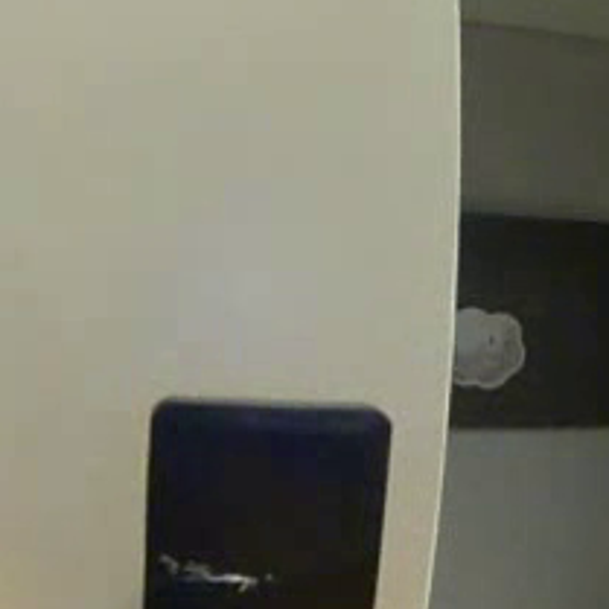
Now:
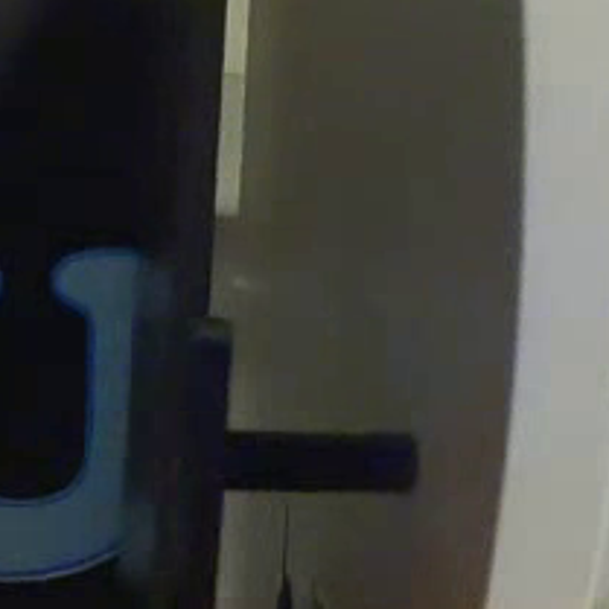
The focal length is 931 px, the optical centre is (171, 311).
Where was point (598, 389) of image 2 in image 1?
moved
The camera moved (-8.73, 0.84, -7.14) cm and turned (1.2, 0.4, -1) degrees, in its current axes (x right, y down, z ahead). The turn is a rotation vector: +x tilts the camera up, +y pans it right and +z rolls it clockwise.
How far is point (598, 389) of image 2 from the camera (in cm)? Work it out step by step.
Same point in image 1: it moved, so can't triangulate
Depth by eye ≈ 9.2 cm
